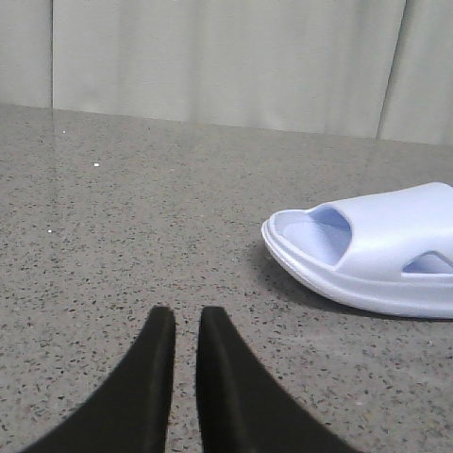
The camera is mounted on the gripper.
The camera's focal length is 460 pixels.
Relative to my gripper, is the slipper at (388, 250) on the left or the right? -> Looks like right.
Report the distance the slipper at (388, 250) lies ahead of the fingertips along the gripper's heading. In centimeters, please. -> Close to 13.7 centimeters.
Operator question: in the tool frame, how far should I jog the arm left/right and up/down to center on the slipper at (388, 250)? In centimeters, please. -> It's 11.3 centimeters right and 4.2 centimeters down in the gripper's frame.
